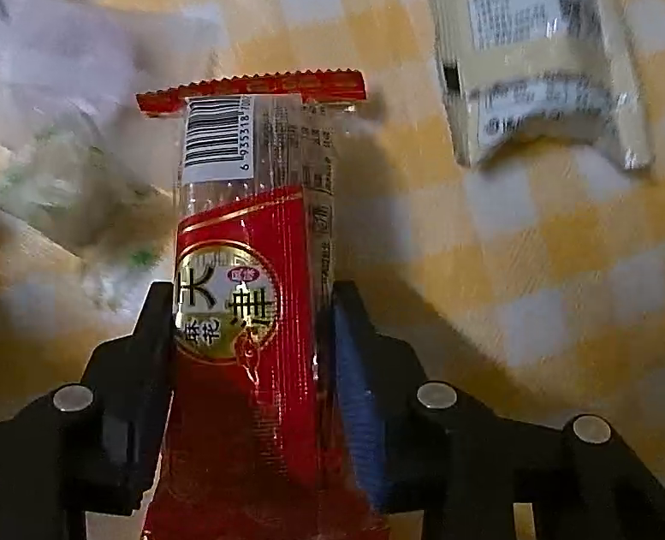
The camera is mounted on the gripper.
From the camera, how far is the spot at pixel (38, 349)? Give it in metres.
0.164 meters
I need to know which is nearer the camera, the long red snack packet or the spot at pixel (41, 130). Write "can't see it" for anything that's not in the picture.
The long red snack packet
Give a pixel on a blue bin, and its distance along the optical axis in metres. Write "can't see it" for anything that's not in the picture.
can't see it
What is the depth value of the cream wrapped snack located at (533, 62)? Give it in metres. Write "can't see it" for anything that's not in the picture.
0.133 meters
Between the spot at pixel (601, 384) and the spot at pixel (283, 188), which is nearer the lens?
The spot at pixel (283, 188)
